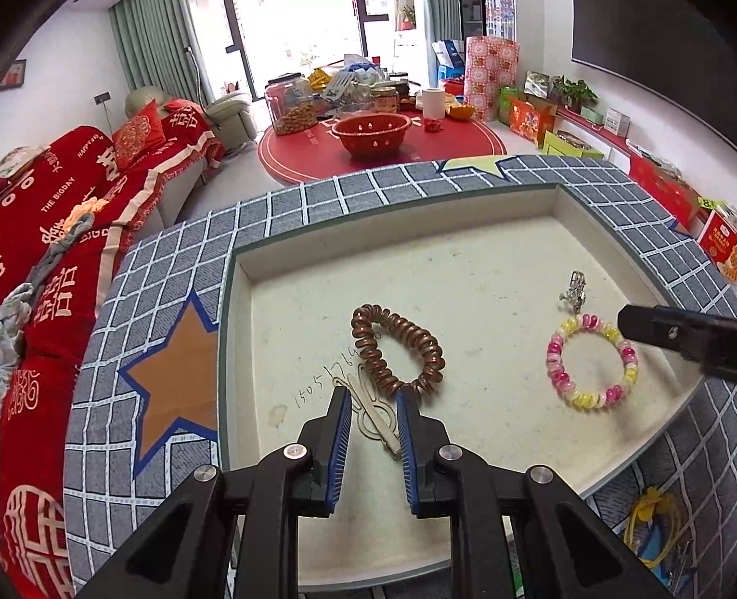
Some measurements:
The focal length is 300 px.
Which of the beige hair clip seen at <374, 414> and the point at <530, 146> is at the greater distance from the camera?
The point at <530, 146> is the farther one.

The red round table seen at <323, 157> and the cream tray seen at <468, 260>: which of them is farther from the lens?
It's the red round table.

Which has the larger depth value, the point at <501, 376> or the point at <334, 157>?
Farther: the point at <334, 157>

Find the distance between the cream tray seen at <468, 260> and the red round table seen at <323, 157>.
approx 585 mm

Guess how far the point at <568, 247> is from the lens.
About 211 mm.

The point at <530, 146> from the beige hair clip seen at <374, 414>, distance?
Roughly 2170 mm.

